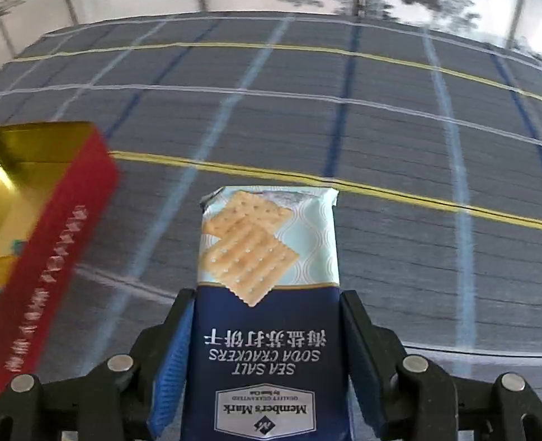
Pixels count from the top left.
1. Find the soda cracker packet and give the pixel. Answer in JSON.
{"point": [268, 317]}
